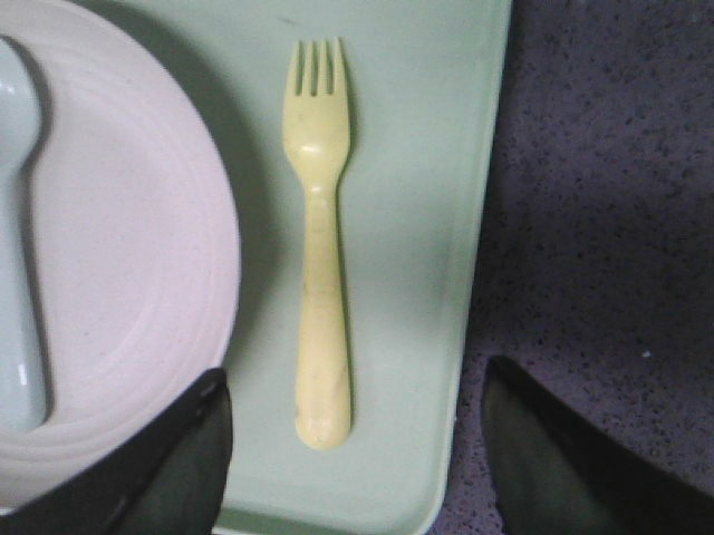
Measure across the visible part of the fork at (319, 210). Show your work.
Physical size ≈ 15.5 cm
Endpoints: (312, 42), (330, 447)
Size in the image = √((330 - 312)² + (447 - 42)²) = 405 px
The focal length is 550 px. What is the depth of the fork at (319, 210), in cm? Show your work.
Depth = focal length × physical size / size in the image = 550 × 15.5 / 405 = 21.0 cm
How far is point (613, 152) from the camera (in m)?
0.202
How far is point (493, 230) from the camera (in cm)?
20.8
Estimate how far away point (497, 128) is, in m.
0.207
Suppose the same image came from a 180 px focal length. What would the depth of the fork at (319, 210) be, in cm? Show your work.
Depth = focal length × physical size / size in the image = 180 × 15.5 / 405 = 6.9 cm
